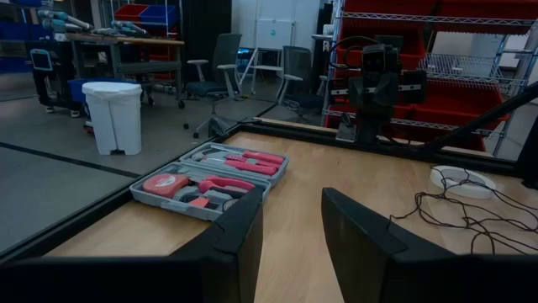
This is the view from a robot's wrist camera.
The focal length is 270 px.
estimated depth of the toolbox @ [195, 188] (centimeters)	44.9
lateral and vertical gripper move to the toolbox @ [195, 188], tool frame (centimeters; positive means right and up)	(-13.6, -15.1)
